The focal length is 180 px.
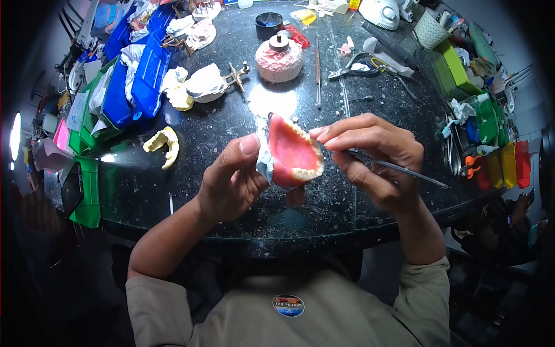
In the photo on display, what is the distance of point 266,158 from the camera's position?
11.7 centimetres

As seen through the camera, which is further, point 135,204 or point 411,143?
point 135,204

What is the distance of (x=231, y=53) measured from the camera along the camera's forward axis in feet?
0.907

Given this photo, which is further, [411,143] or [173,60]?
[173,60]

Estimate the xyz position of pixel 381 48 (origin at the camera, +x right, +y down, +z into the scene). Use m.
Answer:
(0.211, -0.258, 0.268)

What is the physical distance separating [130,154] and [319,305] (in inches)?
16.90

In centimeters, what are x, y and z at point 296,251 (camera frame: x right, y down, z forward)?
(2.2, 12.6, 25.3)

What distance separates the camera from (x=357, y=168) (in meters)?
0.138

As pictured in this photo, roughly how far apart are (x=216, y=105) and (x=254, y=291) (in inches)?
12.65

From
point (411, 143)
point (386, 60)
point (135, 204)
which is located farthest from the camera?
point (386, 60)

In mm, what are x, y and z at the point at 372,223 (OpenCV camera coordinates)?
(149, 90, 259)

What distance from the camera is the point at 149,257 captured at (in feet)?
0.607

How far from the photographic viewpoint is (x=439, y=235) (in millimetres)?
185

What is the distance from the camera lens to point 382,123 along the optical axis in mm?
132

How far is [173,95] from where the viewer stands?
24.4 cm

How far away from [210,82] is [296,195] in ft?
0.670

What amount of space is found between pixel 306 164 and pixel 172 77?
0.954 feet

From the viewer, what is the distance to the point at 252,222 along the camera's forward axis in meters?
0.254

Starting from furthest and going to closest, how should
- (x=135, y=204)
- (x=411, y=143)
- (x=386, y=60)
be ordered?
(x=386, y=60) > (x=135, y=204) > (x=411, y=143)

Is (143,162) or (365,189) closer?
(365,189)

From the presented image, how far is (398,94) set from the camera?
27.7 cm

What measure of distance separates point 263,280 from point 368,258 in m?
0.956

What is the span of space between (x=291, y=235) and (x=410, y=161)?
193mm
